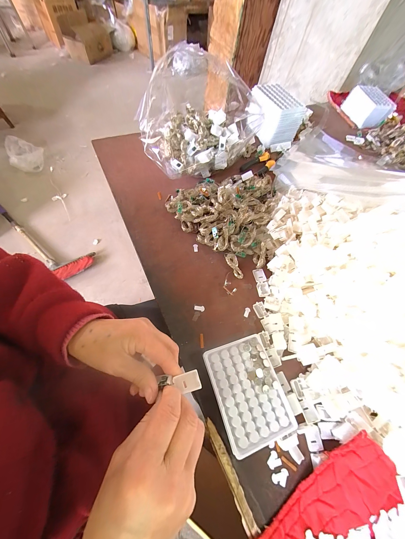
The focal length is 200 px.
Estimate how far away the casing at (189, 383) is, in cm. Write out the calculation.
Opposite edges: (174, 386), (199, 377)
True span ≈ 2.8 cm
Span in pixels = √((199 − 174)² + (386 − 377)²) = 27 px
Depth = focal length × true span / span in pixels = 200 × 2.8 / 27 = 20.7 cm
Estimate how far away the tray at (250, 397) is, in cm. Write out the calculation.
Opposite edges: (229, 343), (267, 446)
True span ≈ 16.0 cm
Span in pixels = √((267 − 229)² + (446 − 343)²) = 110 px
Depth = focal length × true span / span in pixels = 200 × 16.0 / 110 = 29.1 cm
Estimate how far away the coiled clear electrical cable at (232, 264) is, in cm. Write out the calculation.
Opposite edges: (228, 252), (239, 279)
True span ≈ 5.6 cm
Span in pixels = √((239 − 228)² + (279 − 252)²) = 29 px
Depth = focal length × true span / span in pixels = 200 × 5.6 / 29 = 38.6 cm
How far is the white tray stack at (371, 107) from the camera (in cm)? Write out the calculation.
Opposite edges: (353, 88), (386, 119)
True span ≈ 15.6 cm
Span in pixels = √((386 − 353)² + (119 − 88)²) = 45 px
Depth = focal length × true span / span in pixels = 200 × 15.6 / 45 = 69.3 cm
